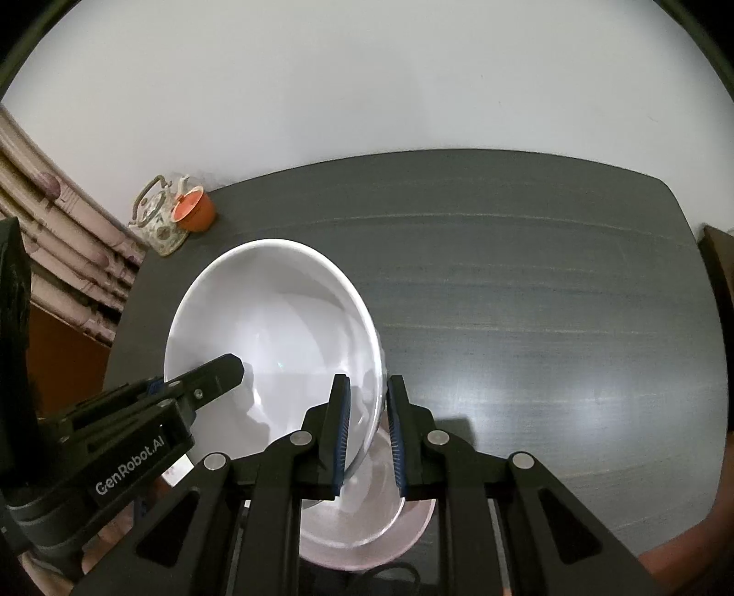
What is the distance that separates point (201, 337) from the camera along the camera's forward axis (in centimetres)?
13.8

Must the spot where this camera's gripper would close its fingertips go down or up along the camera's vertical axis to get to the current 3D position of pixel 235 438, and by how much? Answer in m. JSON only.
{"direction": "down", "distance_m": 0.037}

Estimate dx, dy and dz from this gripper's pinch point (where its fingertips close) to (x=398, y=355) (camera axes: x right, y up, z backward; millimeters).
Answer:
(32, -9, -147)

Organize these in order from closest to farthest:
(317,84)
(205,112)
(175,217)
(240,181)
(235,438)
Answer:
(235,438), (317,84), (205,112), (175,217), (240,181)

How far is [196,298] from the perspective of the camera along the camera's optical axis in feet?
0.424

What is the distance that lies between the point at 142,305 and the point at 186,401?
51.5 centimetres

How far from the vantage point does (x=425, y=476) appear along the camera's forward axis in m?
0.065

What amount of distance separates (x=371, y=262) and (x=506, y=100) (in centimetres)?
30.3

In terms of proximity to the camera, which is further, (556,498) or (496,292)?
(496,292)

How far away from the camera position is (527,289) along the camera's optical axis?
263 millimetres

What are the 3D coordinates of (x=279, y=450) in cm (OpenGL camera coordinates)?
(-2.4, -4.0, -7.0)

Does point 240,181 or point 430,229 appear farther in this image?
point 240,181

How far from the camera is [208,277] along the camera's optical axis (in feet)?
0.414

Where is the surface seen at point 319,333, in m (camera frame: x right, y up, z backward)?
(-0.024, -0.012, -0.146)

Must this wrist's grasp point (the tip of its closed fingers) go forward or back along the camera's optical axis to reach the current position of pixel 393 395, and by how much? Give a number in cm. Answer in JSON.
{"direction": "back", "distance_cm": 3.0}

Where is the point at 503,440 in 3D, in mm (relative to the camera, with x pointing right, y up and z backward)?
(125, -119, -214)

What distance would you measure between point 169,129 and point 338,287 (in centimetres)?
56.8

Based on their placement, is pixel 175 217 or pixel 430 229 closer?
pixel 430 229

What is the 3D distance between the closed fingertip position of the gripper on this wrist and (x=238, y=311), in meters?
0.080

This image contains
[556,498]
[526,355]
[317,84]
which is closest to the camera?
[556,498]

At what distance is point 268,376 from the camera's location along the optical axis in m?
0.154

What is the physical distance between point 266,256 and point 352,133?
1.200ft

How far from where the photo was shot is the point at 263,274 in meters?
0.130

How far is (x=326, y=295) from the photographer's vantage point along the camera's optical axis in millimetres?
133

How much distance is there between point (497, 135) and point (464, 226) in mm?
179

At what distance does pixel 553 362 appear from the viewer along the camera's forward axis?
0.227 metres

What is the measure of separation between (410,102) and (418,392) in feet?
1.234
